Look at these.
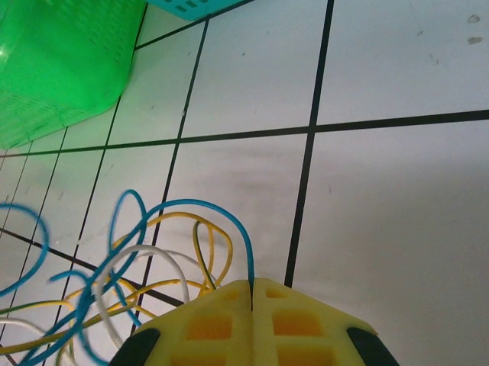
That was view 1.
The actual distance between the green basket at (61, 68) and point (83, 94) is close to 3 cm.
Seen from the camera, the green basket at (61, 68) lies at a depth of 22 cm.
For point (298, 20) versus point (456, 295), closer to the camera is point (456, 295).
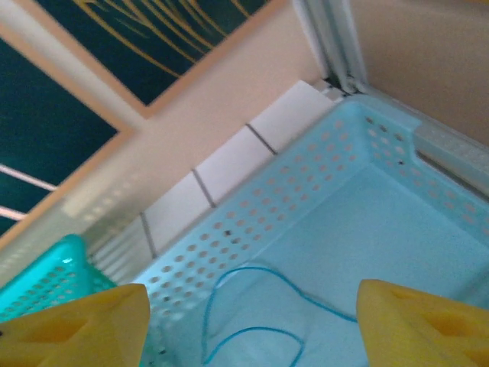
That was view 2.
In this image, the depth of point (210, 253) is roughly 28 cm.
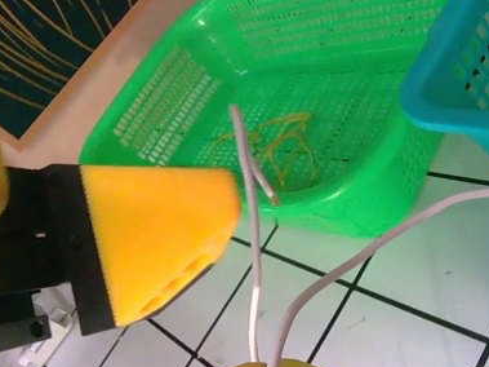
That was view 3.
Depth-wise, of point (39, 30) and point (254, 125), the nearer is point (254, 125).
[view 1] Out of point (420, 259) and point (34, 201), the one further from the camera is point (34, 201).
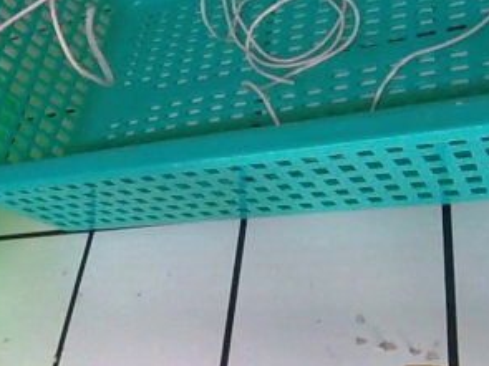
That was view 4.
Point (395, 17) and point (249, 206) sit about 14 cm from each other.
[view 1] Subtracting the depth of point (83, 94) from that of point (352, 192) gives -12 cm.
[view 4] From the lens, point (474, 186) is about 27 cm away.
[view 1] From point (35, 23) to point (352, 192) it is 22 cm.
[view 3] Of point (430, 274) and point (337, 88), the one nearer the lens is point (430, 274).
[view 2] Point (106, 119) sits 34 cm from the camera.
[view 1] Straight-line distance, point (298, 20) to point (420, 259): 14 cm.
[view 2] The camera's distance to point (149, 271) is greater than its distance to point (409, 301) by 19 cm.
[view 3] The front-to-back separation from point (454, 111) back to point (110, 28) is 47 cm.
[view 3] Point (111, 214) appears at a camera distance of 17 cm.
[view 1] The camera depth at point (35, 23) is 19 cm.
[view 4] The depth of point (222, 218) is 34 cm.
